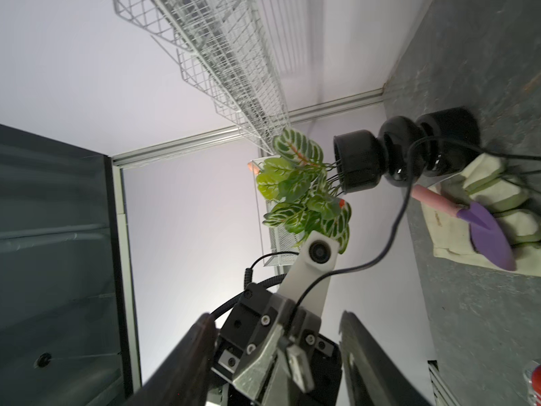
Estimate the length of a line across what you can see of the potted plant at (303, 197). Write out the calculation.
Real size ~ 14.3 cm
Opposite edges: (298, 233), (313, 141)
Size in pixels = sqrt((313 - 298)**2 + (233 - 141)**2) = 93 px
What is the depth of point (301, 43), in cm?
46.6
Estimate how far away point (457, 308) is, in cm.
43.6
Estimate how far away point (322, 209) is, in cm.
30.0
